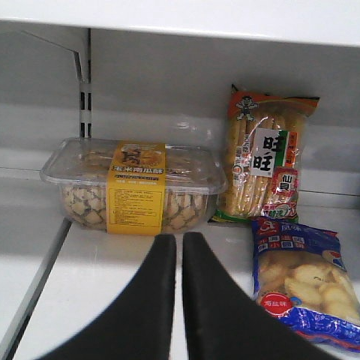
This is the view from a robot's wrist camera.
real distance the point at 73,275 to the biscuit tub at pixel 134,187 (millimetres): 124
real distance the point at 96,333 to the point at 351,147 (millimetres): 619
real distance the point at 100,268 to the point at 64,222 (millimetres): 128
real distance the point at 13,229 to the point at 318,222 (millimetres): 452
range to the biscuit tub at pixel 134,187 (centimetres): 45.7
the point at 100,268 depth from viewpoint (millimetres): 443
